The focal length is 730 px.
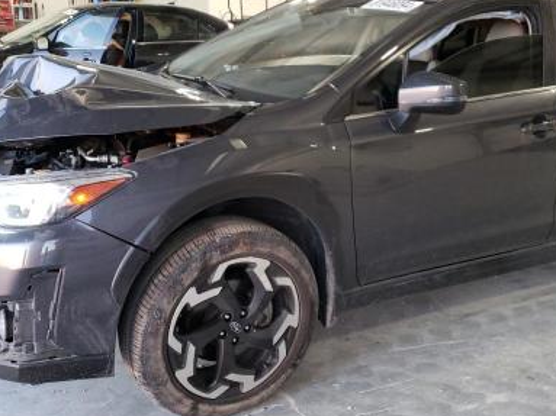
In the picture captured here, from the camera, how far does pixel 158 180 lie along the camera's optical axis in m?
2.21

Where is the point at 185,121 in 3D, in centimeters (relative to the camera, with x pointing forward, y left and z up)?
(235, 30, 28)

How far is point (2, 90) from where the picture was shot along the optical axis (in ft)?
9.29

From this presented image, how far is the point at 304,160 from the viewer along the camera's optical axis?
7.96 ft

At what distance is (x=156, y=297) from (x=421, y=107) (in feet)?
3.57

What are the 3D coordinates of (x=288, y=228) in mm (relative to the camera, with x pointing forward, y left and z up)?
(2556, -37, -70)

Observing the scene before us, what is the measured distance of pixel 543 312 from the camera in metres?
3.37

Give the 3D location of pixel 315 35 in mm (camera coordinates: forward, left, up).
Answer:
(3069, -161, 739)

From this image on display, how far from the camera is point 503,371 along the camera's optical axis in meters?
2.83

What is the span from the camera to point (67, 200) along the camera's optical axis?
84.0 inches

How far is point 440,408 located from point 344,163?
0.93 meters

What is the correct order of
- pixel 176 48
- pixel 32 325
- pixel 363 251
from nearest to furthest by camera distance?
pixel 32 325 < pixel 363 251 < pixel 176 48

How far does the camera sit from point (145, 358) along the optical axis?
2326mm

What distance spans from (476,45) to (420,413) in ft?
4.76

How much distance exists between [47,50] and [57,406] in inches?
225

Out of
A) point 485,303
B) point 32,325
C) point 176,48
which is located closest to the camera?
point 32,325

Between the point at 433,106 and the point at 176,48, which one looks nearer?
the point at 433,106

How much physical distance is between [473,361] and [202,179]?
1394mm

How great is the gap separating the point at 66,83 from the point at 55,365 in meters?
0.97

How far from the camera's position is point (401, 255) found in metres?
2.72

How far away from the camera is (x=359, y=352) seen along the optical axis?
2.98 meters

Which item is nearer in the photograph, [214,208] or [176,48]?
[214,208]

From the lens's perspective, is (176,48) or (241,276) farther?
(176,48)
